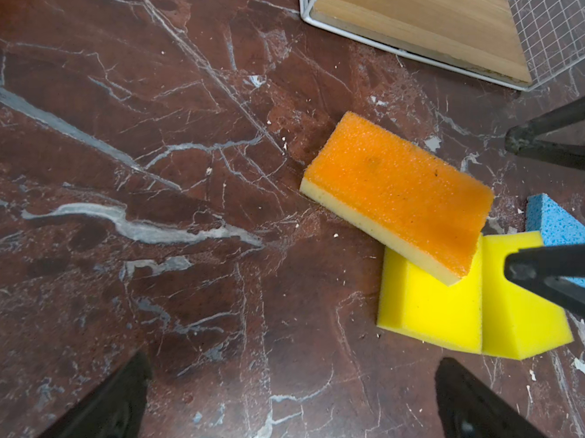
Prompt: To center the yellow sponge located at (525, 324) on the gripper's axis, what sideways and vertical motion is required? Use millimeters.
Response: right: 180, then down: 87

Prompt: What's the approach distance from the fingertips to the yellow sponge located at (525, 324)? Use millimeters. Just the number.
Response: 99

